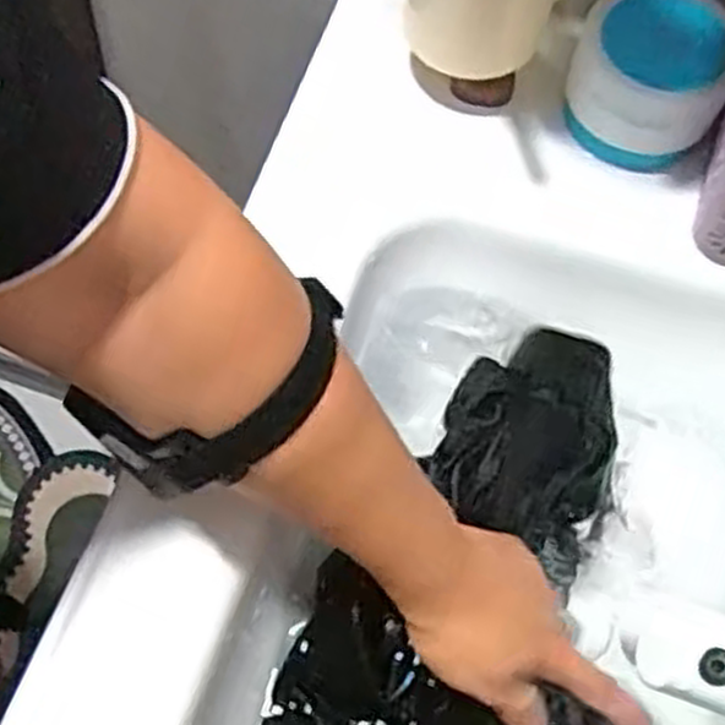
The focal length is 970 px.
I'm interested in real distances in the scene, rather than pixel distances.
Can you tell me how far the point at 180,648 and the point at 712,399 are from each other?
1.146 ft

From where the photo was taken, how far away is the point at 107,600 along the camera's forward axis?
1.443 ft

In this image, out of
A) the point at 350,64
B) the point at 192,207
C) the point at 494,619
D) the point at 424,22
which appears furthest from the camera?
the point at 350,64

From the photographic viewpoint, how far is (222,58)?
2.413ft

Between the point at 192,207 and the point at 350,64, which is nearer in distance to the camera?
the point at 192,207

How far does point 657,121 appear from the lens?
53.7cm

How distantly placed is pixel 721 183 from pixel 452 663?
0.283m

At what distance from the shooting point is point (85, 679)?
432 mm

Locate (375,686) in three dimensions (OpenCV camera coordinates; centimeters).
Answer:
(0.6, 16.5, 49.3)

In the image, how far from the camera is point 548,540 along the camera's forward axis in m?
0.532

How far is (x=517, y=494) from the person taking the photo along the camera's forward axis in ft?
1.708

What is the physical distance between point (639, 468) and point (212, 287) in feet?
1.257

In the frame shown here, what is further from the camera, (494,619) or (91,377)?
(494,619)

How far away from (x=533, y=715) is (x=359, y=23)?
0.457m

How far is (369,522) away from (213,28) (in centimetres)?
45.5

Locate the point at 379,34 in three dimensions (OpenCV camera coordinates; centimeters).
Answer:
(1.1, -22.5, 66.9)

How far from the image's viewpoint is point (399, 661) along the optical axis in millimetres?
494

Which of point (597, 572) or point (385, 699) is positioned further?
point (597, 572)

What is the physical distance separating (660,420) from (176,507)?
320mm

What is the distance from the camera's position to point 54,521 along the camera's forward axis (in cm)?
134.1

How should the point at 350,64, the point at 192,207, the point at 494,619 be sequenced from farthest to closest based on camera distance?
the point at 350,64 → the point at 494,619 → the point at 192,207

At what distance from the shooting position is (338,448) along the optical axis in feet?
1.266

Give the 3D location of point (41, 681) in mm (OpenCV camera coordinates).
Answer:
(-142, 141, 424)
